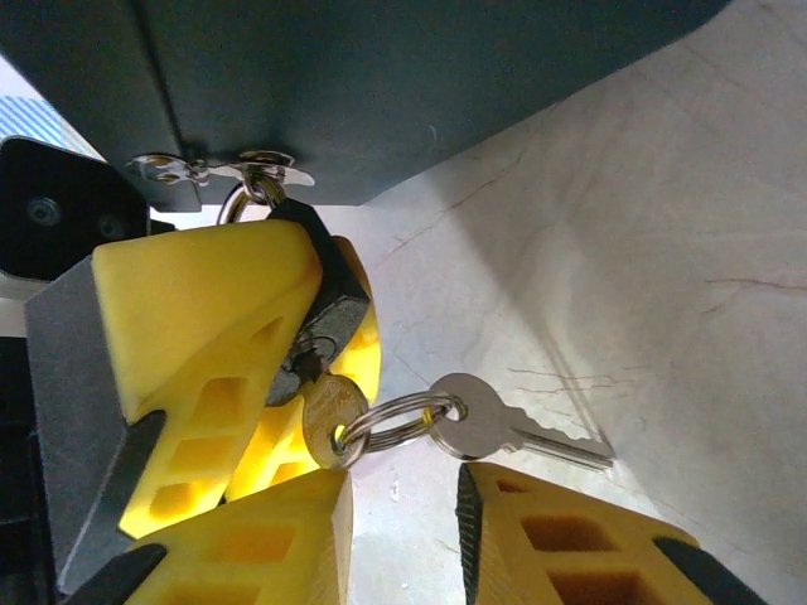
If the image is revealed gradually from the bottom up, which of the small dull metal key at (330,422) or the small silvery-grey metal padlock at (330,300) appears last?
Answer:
The small silvery-grey metal padlock.
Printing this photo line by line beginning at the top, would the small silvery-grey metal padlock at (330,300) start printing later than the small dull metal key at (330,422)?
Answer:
No.
